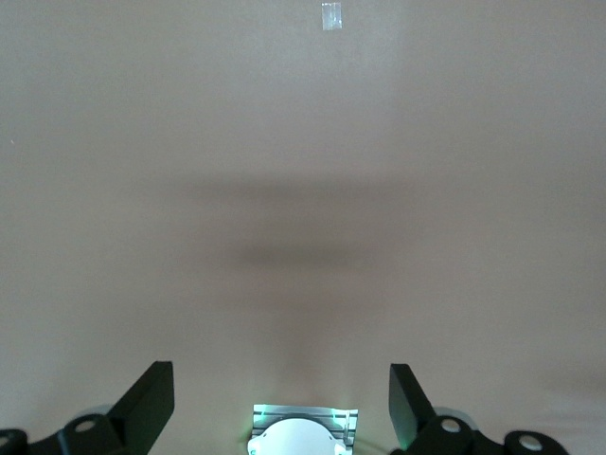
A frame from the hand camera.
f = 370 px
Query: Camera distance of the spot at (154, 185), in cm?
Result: 53.8 centimetres
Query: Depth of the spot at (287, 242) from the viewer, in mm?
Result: 569 millimetres
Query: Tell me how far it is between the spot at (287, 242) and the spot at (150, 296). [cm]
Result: 24.8 centimetres
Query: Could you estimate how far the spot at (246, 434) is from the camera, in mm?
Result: 712 millimetres
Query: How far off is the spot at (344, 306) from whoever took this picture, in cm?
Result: 60.8 centimetres
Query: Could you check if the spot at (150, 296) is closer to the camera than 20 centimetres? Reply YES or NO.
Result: NO
